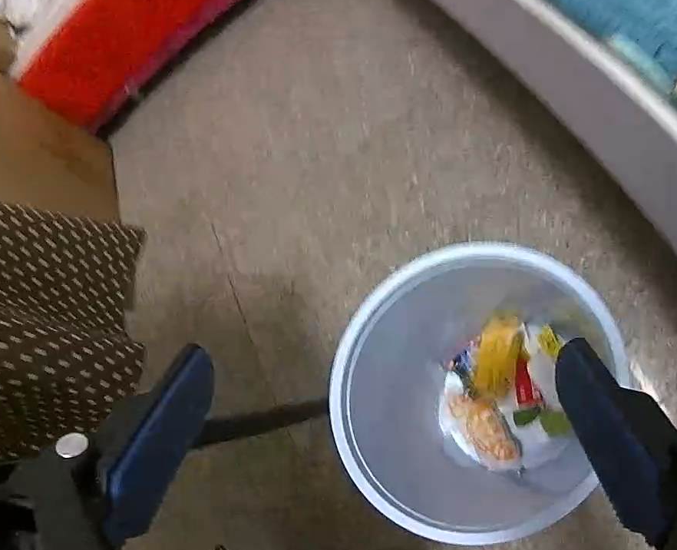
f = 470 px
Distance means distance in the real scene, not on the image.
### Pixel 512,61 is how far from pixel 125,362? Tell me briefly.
From pixel 125,362 to pixel 512,61 it is 40.0 cm.

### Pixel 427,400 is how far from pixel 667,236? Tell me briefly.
From pixel 667,236 to pixel 427,400 it is 35.8 cm.

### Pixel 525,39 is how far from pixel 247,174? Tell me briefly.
From pixel 247,174 to pixel 525,39 it is 67.7 cm.

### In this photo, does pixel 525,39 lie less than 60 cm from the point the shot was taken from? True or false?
true

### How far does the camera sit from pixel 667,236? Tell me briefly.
The camera is separated from pixel 667,236 by 28.6 cm.

